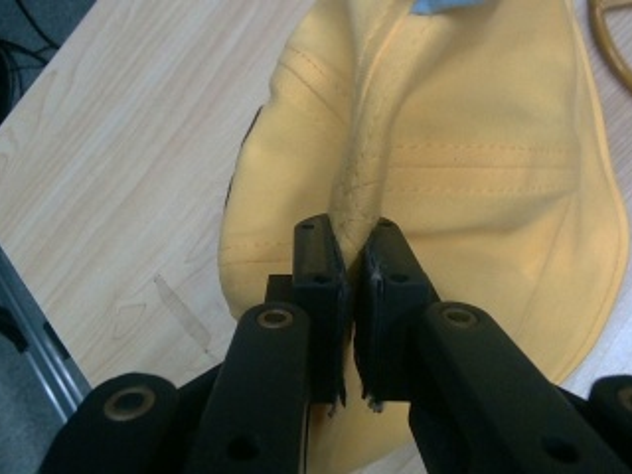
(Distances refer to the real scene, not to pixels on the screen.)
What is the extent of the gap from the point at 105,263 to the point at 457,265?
0.226m

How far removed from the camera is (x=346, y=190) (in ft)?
0.329

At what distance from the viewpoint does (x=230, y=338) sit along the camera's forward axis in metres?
0.243

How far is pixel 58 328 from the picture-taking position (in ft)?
0.917

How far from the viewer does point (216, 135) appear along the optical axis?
26.3cm

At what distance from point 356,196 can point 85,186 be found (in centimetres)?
25.4

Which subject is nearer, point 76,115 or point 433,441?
point 433,441

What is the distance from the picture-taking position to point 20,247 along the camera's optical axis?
0.981 ft

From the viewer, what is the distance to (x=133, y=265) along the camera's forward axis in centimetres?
26.8

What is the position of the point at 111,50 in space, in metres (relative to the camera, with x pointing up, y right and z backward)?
(0.132, -0.145, -0.297)

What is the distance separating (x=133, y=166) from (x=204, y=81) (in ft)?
0.238

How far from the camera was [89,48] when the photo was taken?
30.4 centimetres

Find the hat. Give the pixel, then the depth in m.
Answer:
[437,149], 0.133 m

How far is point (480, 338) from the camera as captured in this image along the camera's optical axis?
0.068m

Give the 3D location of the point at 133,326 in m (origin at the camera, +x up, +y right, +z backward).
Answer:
(-0.056, -0.114, -0.262)

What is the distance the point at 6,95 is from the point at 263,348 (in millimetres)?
1477

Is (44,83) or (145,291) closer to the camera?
(145,291)

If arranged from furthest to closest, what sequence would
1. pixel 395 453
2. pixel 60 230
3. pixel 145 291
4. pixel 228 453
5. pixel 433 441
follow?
pixel 60 230
pixel 145 291
pixel 395 453
pixel 433 441
pixel 228 453
